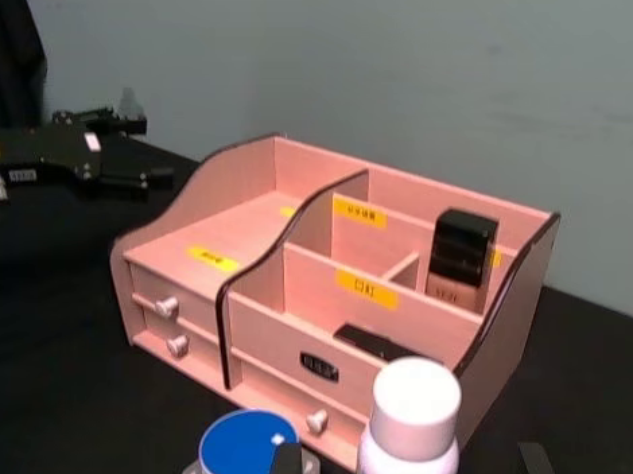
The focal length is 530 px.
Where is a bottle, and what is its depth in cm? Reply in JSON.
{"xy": [407, 450], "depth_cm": 19.1}
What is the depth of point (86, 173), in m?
0.42
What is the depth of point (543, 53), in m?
0.49
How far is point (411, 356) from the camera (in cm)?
35.1
